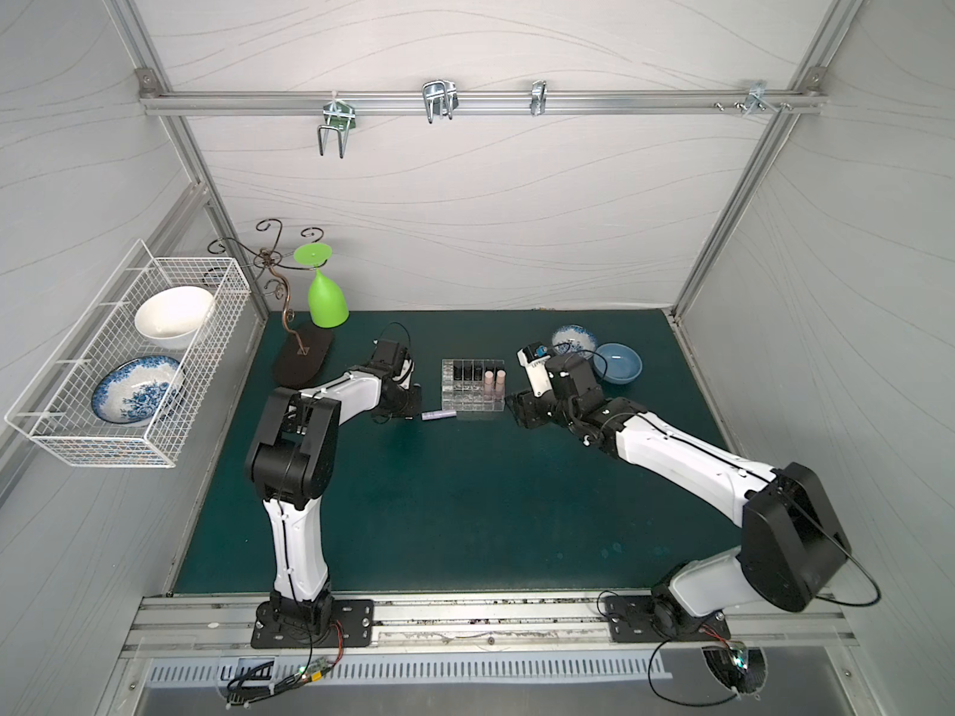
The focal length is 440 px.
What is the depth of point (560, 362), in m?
0.686
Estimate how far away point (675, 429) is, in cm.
57.4
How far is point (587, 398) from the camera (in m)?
0.666
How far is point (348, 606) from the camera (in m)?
0.758
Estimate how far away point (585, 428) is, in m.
0.643
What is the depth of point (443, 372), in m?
1.038
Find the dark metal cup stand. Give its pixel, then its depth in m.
(302, 357), 1.114 m
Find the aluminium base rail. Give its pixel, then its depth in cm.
(399, 623), 75.9 cm
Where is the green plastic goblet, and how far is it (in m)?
(328, 307), 0.938 m
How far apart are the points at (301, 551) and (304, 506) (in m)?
0.086
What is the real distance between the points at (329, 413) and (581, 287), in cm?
87.4
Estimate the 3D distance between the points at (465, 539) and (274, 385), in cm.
59.5
